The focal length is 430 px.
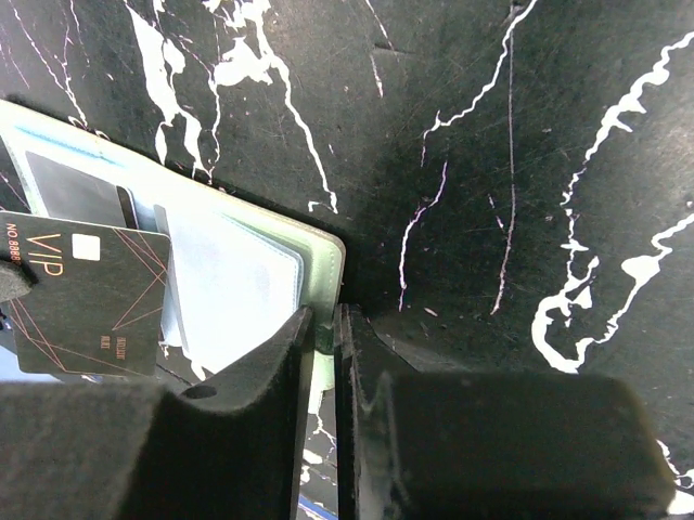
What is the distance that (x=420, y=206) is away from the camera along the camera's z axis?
0.376 ft

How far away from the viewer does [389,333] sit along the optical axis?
148mm

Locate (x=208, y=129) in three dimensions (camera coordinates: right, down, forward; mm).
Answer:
(-43, -42, 131)

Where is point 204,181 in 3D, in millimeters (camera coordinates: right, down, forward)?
(-49, -28, 145)

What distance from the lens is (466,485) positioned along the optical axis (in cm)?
2.9

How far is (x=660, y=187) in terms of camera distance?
0.09 meters

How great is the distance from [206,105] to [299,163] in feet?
0.11

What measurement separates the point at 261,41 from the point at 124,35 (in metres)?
0.05

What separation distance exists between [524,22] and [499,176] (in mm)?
32

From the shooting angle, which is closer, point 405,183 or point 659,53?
point 659,53

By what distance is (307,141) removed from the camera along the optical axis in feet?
0.39

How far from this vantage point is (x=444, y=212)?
0.11 m

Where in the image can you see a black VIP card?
(92, 291)

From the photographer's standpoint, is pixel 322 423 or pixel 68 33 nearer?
pixel 68 33

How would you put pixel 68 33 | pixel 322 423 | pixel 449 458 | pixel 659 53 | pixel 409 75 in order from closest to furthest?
pixel 449 458 < pixel 659 53 < pixel 409 75 < pixel 68 33 < pixel 322 423

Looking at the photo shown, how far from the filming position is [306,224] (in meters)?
0.14

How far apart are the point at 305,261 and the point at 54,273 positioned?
0.10 metres

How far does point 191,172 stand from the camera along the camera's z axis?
14.6 cm
